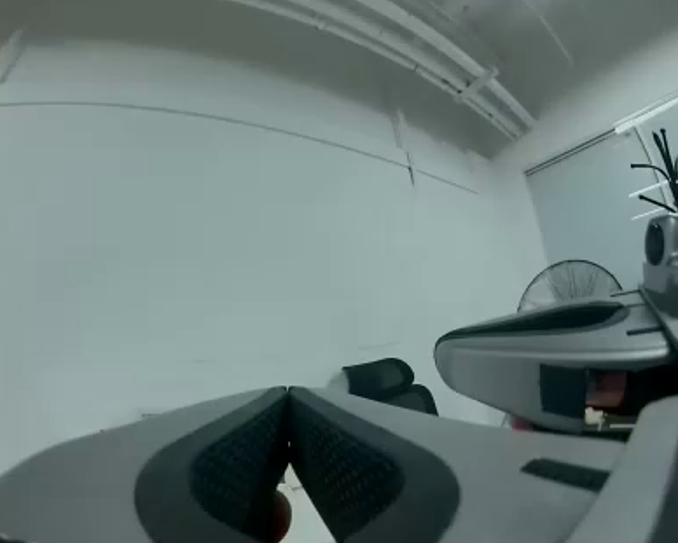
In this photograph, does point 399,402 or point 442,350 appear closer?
point 442,350

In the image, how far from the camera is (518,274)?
2339 mm

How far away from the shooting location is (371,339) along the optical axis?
4.178ft

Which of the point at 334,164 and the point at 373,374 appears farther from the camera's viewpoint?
the point at 334,164

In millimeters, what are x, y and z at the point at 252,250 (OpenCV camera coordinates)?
(-353, -86, 1039)

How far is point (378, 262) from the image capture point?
1.39 metres

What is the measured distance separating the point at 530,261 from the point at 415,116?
1.70 meters

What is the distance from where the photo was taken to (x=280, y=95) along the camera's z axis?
1.30 meters

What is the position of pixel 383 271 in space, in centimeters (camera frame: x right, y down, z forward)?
(23.4, 0.1, 140.3)

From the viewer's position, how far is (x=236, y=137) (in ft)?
3.61

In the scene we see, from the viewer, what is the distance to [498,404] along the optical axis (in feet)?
0.32

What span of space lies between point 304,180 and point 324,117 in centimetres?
50.0

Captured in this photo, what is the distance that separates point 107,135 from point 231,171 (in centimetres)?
58.4

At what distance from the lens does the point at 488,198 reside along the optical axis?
231.8 centimetres

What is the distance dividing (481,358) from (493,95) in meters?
2.67

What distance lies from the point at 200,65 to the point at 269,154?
0.69 m

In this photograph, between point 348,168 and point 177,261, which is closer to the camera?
point 177,261

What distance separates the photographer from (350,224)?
1.35 metres

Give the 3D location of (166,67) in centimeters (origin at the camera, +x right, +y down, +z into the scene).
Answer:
(-84.4, -107.5, 95.7)

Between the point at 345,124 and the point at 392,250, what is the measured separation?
824 millimetres

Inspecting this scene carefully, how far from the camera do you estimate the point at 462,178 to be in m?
2.12

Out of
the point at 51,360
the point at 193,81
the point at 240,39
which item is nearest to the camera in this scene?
the point at 51,360

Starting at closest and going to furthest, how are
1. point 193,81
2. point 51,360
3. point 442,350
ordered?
point 442,350, point 51,360, point 193,81
